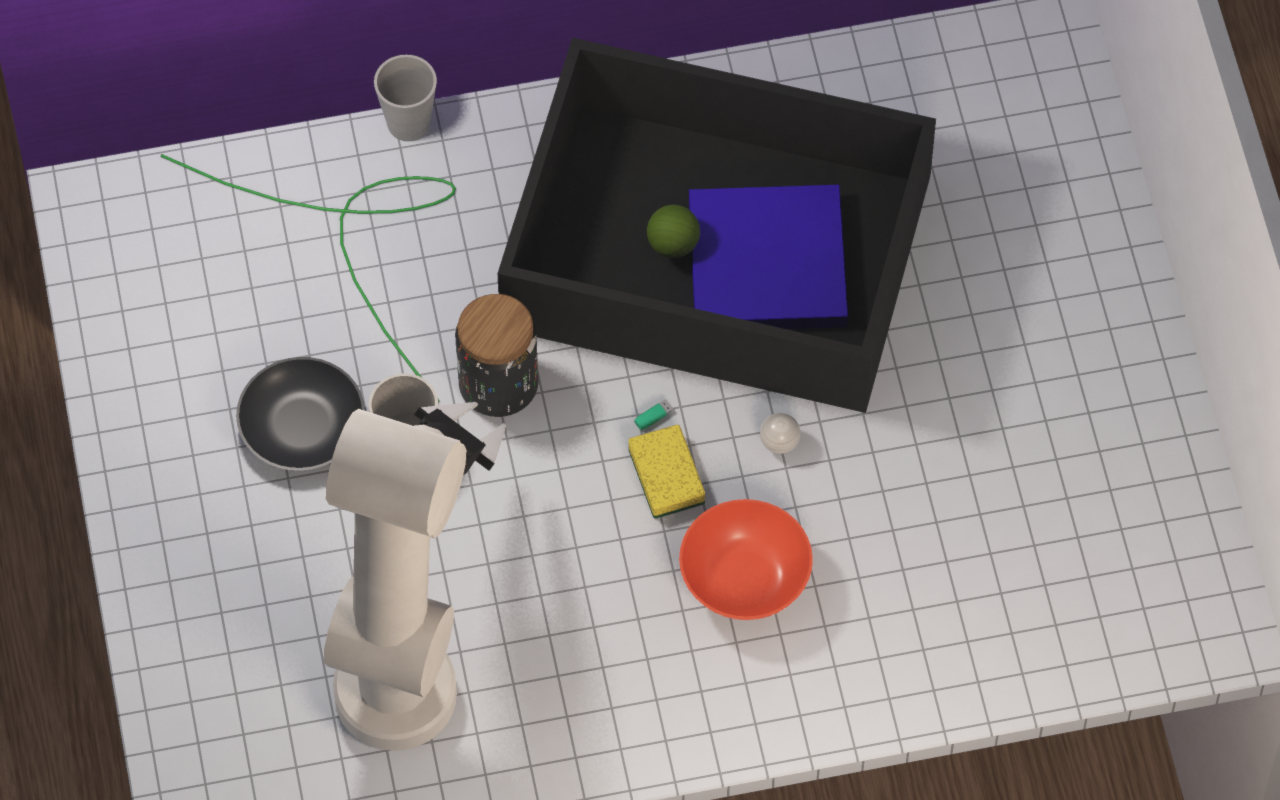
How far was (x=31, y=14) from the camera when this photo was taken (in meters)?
5.27

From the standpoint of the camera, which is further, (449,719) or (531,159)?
(531,159)

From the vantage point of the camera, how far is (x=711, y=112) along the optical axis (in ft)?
17.02

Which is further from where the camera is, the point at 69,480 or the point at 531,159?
the point at 69,480

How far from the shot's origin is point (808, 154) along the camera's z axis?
17.100ft

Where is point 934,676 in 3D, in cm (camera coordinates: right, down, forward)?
(30.2, 28.3, 492.9)

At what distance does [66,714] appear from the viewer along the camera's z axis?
18.614 ft

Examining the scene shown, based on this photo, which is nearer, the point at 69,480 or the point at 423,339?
the point at 423,339

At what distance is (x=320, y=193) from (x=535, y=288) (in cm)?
31.5

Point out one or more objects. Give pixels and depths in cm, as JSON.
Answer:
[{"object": "bowl", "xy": [745, 559], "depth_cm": 498.8}, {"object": "plug", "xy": [653, 415], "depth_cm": 506.0}]

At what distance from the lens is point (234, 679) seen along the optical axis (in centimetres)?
492.9

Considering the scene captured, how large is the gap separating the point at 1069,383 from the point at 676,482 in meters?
0.44

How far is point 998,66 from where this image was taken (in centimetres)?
527.4

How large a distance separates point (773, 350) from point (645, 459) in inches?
6.91

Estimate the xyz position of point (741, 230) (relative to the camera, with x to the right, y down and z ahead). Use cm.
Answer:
(10.9, -18.1, 514.5)

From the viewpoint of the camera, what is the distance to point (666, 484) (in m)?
5.01

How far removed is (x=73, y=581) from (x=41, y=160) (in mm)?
540

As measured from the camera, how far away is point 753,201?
5162mm
